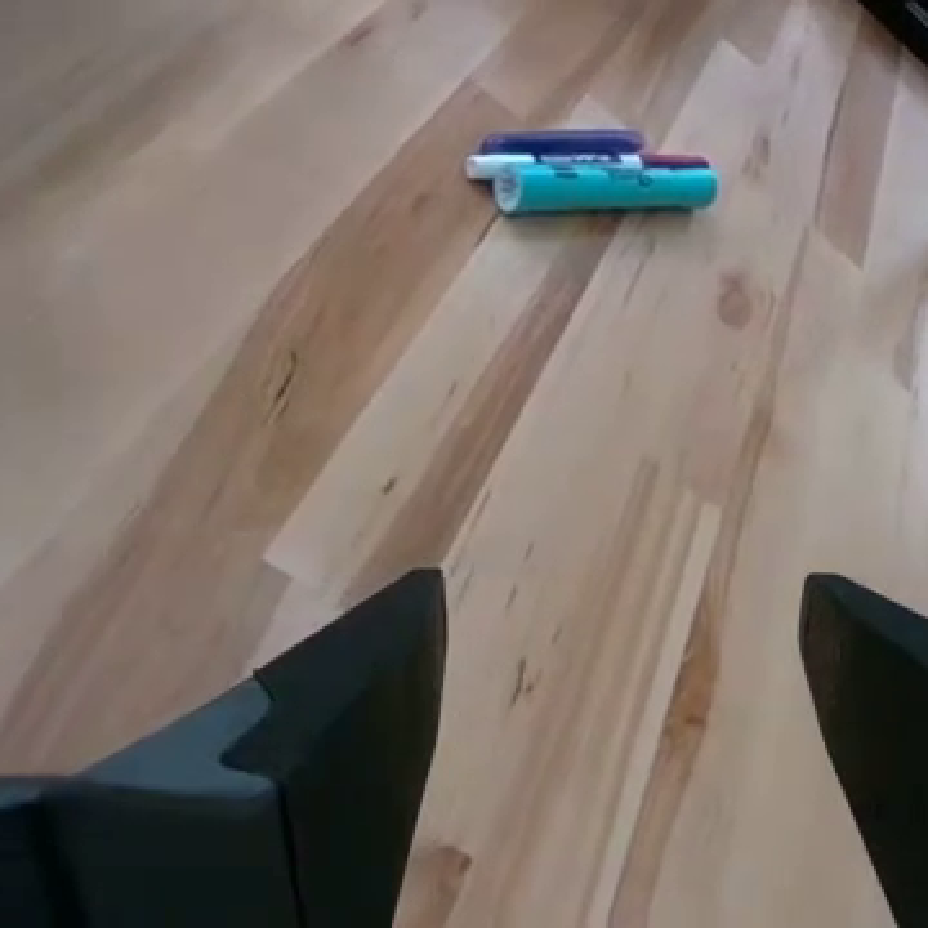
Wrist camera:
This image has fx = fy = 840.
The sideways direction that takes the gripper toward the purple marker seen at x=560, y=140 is left.
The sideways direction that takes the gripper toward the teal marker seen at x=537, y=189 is left.
